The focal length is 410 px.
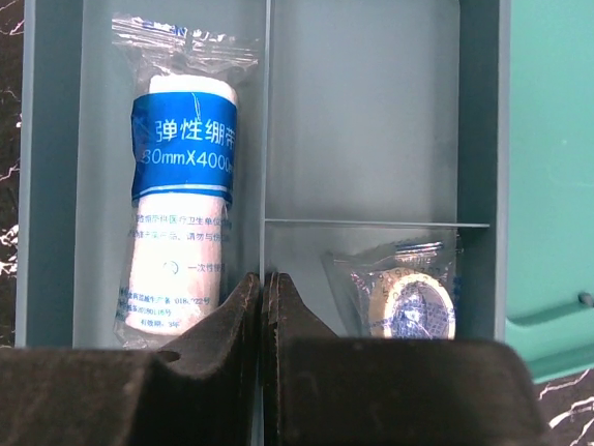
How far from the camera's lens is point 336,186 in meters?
0.15

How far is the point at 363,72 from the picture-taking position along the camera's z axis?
0.15 m

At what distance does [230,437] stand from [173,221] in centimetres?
7.6

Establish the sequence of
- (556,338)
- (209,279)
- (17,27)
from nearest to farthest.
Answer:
1. (209,279)
2. (556,338)
3. (17,27)

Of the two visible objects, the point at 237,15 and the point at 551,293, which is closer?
the point at 237,15

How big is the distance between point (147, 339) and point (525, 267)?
18.7 cm

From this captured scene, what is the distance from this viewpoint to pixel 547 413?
306 millimetres

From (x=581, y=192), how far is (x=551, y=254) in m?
0.04

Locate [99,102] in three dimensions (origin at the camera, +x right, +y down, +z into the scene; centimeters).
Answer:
(-7.3, -4.4, 14.8)

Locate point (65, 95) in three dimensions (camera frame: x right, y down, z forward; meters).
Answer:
(-0.081, -0.045, 0.141)

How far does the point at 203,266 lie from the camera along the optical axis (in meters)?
0.13

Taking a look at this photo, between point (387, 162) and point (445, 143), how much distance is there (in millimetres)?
23

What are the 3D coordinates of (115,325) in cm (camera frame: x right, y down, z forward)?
(-5.9, 3.3, 13.0)

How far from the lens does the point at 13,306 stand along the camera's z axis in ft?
1.01

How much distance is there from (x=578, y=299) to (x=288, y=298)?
18.6 cm

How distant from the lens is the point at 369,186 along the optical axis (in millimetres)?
153

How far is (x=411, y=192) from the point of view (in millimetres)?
154

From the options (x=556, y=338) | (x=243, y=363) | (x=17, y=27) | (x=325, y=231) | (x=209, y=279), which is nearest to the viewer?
(x=243, y=363)

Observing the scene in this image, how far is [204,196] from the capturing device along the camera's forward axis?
0.13 meters

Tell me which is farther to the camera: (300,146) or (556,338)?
(556,338)

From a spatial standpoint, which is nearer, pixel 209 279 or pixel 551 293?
pixel 209 279

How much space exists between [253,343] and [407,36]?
126mm

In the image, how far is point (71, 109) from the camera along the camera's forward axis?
0.472ft
